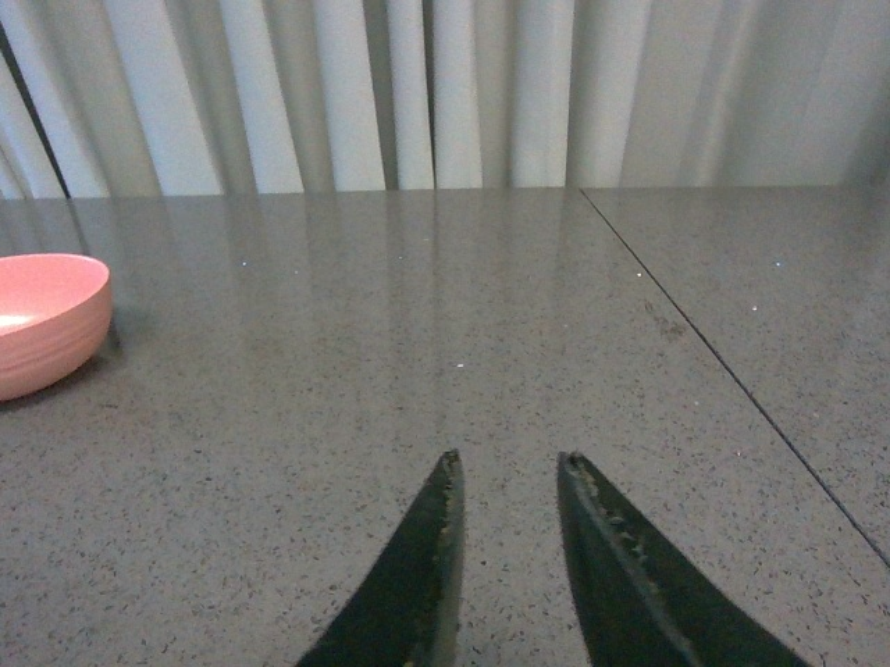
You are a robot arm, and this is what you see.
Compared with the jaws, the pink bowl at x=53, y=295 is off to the left.
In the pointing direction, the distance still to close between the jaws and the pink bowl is 27 centimeters.
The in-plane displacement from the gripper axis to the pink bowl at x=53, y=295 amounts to 28 centimeters to the left and 10 centimeters down.
